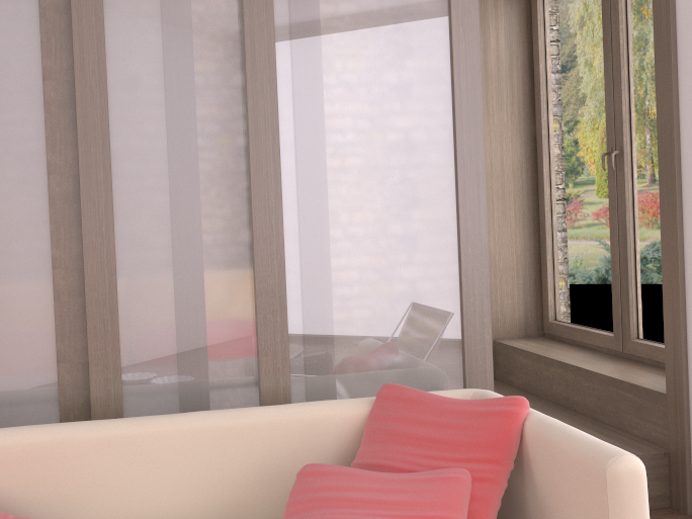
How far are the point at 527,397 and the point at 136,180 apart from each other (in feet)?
10.0

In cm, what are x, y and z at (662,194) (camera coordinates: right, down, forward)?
(133, -28, 389)

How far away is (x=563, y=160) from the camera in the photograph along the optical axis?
5410 millimetres

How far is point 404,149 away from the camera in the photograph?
9.81 feet

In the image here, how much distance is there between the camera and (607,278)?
5025 millimetres

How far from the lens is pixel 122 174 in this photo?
110 inches

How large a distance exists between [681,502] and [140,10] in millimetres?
2951

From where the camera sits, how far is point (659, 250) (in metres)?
4.56

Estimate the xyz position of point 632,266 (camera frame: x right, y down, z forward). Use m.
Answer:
(1.48, 0.03, 4.78)

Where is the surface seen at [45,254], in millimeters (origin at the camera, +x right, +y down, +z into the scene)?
(-957, -15, 2794)

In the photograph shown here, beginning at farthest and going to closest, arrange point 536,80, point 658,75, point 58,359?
point 536,80
point 658,75
point 58,359

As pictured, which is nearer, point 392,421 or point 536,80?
point 392,421

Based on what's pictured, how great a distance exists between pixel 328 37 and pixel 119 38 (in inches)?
26.4

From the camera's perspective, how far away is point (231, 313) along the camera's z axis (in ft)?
9.55

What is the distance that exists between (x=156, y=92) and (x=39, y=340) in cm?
87

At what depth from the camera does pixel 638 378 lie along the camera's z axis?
4.34 metres

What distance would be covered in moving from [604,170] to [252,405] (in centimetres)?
273

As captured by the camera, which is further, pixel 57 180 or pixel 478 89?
pixel 478 89

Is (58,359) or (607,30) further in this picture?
(607,30)

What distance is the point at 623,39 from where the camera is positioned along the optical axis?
472 centimetres

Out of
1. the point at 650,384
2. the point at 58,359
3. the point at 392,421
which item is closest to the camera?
the point at 392,421

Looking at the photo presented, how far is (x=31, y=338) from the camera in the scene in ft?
9.17

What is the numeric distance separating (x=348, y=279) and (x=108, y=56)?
3.46 ft
